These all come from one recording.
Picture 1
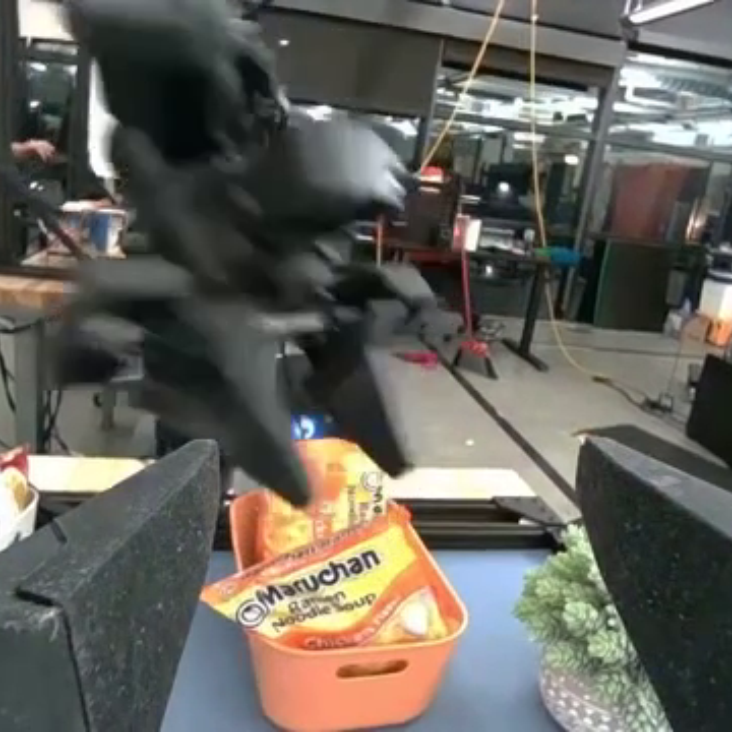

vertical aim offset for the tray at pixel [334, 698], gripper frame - down by 0.287 m
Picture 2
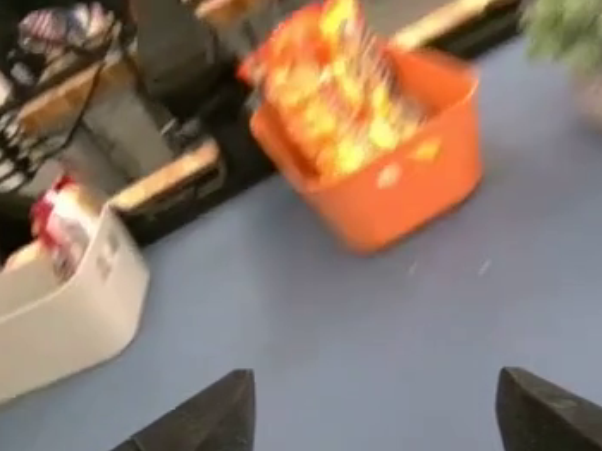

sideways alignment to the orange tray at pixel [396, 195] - right by 0.030 m
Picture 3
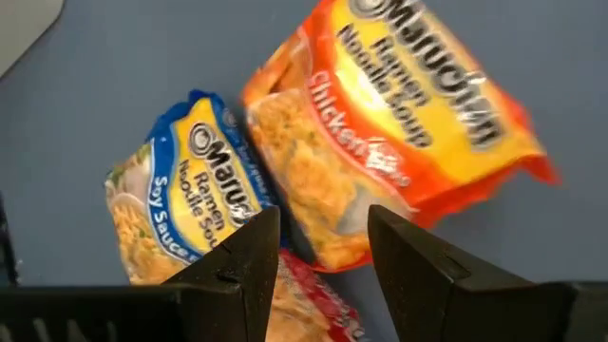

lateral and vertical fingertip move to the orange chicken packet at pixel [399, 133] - right by 0.032 m, up by 0.023 m
